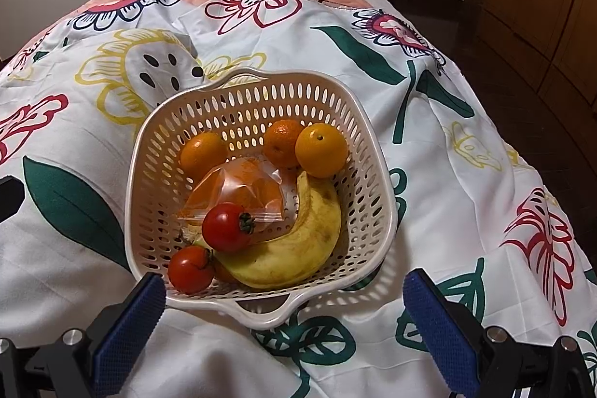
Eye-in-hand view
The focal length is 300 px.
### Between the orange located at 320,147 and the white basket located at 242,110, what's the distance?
8.1 cm

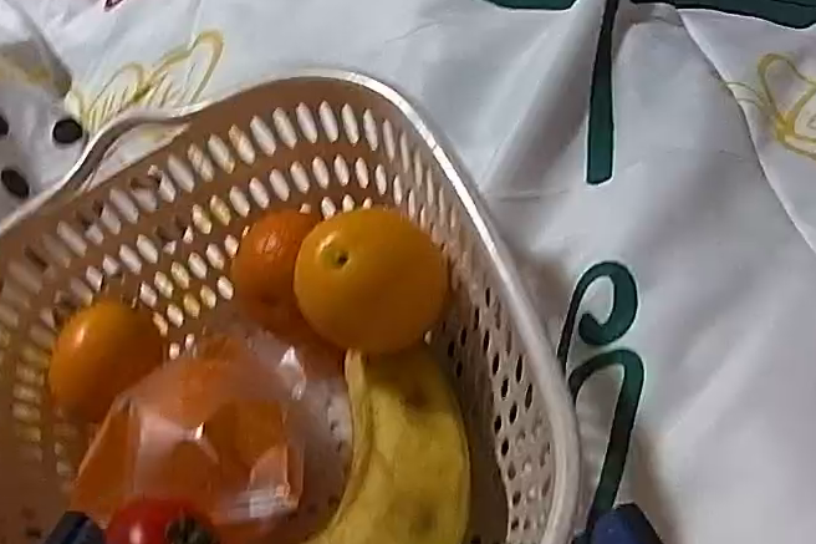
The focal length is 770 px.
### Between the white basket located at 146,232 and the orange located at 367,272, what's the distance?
8.7 cm

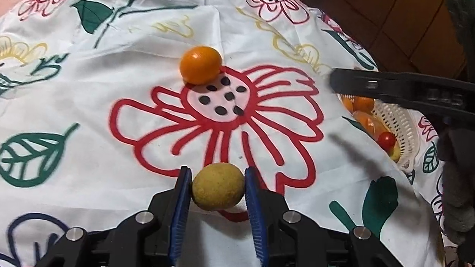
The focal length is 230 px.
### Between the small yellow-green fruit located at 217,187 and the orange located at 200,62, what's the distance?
13.7 cm

